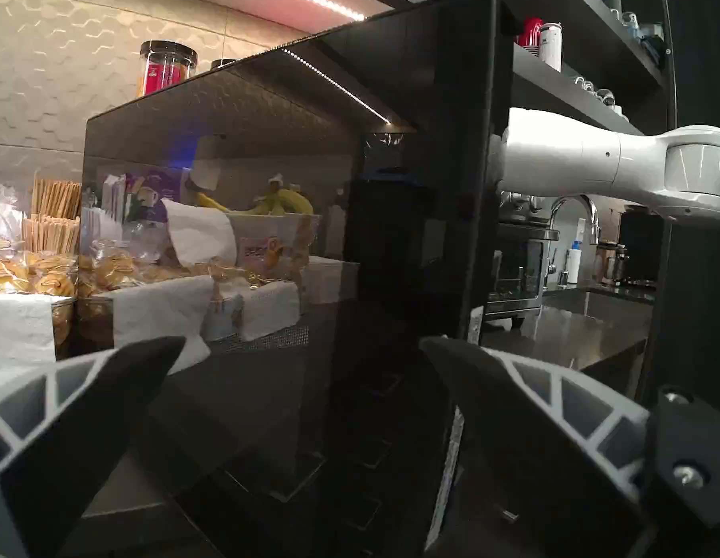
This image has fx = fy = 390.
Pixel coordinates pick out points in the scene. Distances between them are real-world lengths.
the spot at x=187, y=535 to the spot at x=660, y=100 dist: 229.8 centimeters.
the spot at x=660, y=100 camera distance: 164.0 centimeters.
the spot at x=648, y=397 depth value: 95.0 centimeters.
range to the spot at x=31, y=168: 59.3 centimeters.
dist the spot at x=560, y=474 to the spot at x=648, y=397: 115.3 centimeters.
the spot at x=521, y=426 vs the spot at x=671, y=266 farther: The spot at x=671, y=266.
